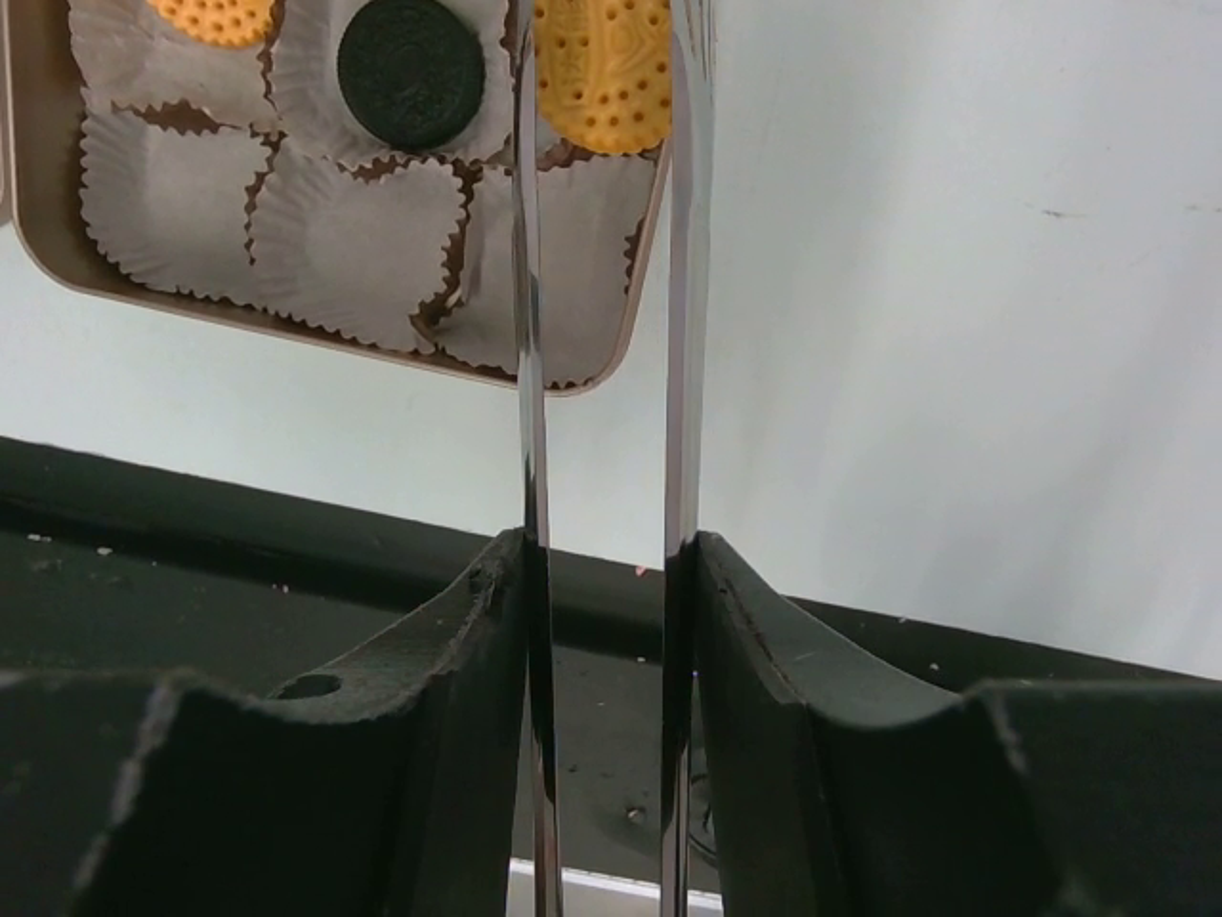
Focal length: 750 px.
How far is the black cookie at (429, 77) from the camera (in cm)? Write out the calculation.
True size ~ 4.7 cm
Endpoints: (338, 77), (485, 77)
Size in the image = 485 - 338 = 147 px
Depth = focal length * true size / size in the image = 750 * 4.7 / 147 = 24.0 cm
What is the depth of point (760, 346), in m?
0.276
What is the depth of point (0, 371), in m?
0.291
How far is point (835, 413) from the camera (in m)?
0.283
